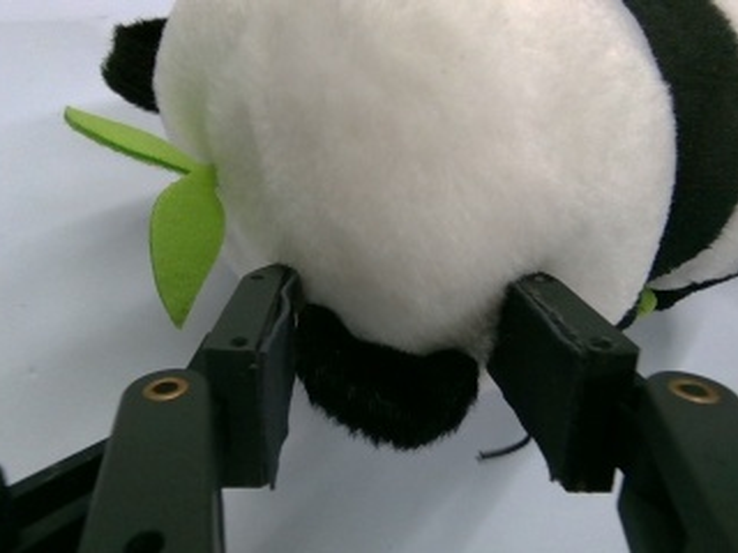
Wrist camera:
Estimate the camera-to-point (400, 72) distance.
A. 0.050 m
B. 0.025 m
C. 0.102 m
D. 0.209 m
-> C. 0.102 m
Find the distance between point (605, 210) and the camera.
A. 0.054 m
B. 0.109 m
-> B. 0.109 m
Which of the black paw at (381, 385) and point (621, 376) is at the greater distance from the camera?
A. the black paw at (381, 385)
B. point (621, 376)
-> A. the black paw at (381, 385)
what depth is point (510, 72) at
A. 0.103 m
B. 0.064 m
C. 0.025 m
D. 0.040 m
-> A. 0.103 m
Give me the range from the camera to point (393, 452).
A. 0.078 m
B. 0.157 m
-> B. 0.157 m
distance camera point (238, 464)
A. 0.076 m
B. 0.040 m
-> A. 0.076 m
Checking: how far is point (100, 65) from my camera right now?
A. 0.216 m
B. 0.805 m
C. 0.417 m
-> A. 0.216 m
